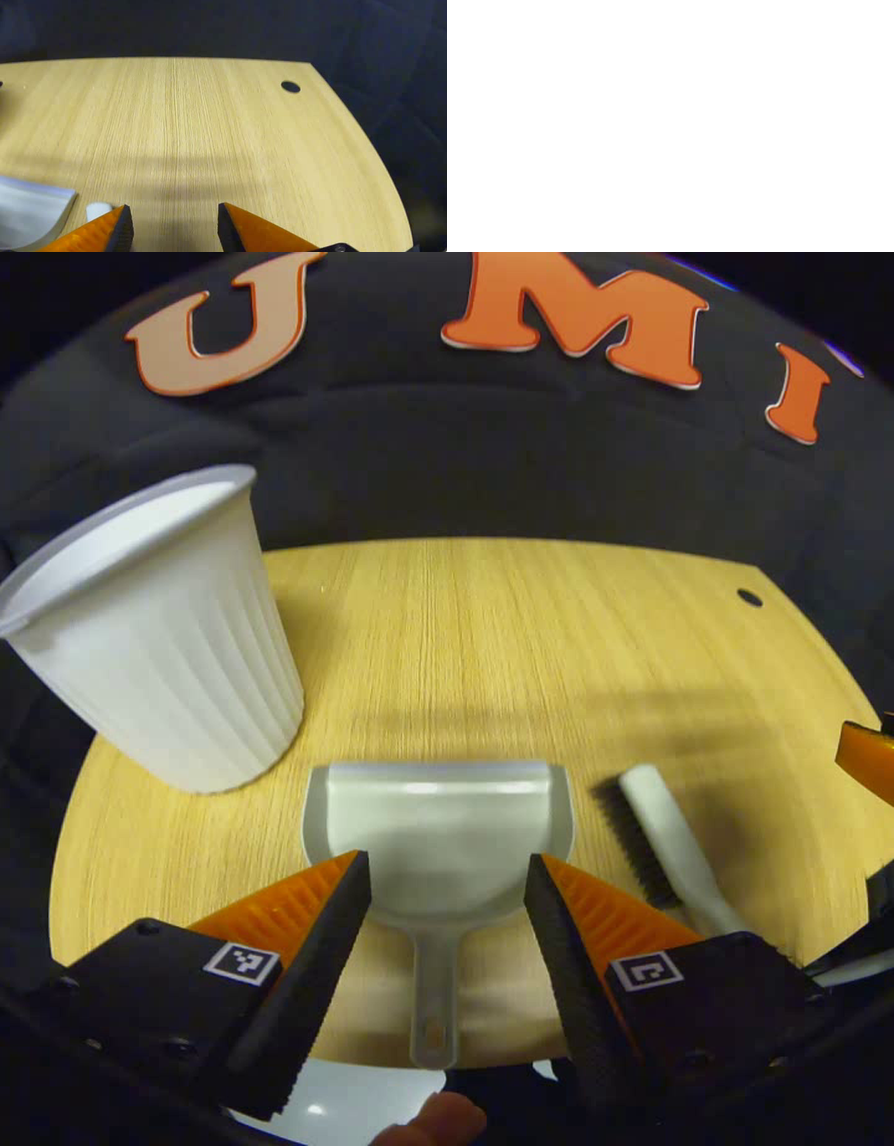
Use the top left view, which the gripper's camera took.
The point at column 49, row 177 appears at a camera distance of 28.0 cm.
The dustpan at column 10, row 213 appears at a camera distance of 21.4 cm.
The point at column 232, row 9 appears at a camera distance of 50.7 cm.
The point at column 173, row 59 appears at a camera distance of 58.5 cm.
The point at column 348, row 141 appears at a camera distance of 46.1 cm.
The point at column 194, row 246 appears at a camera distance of 27.1 cm.
